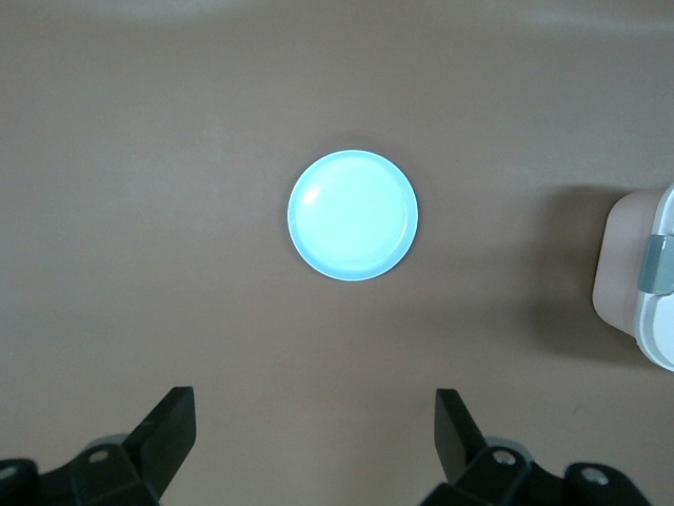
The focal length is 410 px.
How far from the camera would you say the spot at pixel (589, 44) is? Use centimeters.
56.7 centimeters
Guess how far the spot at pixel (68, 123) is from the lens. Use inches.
23.4 inches
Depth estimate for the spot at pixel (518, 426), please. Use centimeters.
62.5 centimeters
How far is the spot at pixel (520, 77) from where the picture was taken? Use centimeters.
57.4 centimeters
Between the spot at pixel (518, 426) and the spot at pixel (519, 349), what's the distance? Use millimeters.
122 millimeters
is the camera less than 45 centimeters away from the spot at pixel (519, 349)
nope
